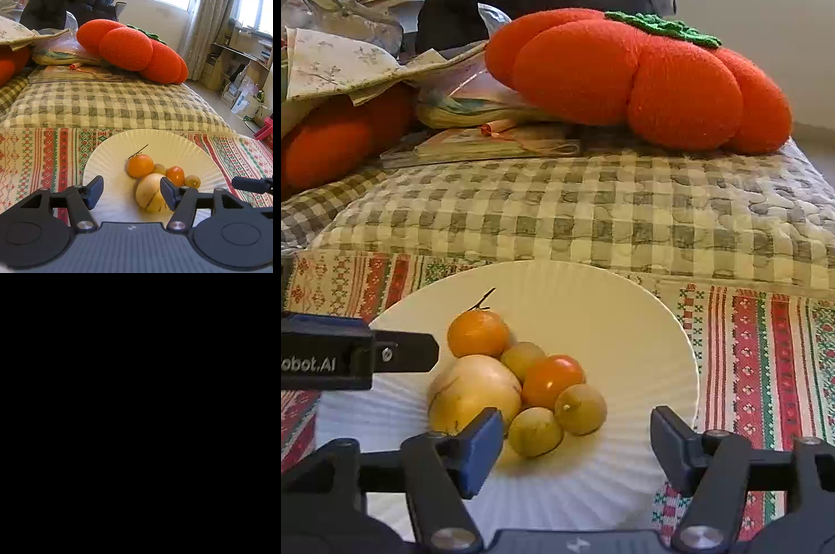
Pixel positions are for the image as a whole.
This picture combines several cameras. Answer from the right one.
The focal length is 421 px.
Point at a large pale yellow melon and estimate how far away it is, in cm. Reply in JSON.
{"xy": [475, 392], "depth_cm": 21.0}
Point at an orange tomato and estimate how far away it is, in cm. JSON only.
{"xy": [551, 380], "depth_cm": 22.5}
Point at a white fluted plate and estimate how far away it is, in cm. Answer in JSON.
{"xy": [636, 330], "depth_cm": 24.4}
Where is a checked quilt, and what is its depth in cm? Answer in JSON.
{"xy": [580, 206], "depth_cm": 32.8}
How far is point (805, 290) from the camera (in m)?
0.282
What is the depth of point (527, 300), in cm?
28.2
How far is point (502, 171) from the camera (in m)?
0.392
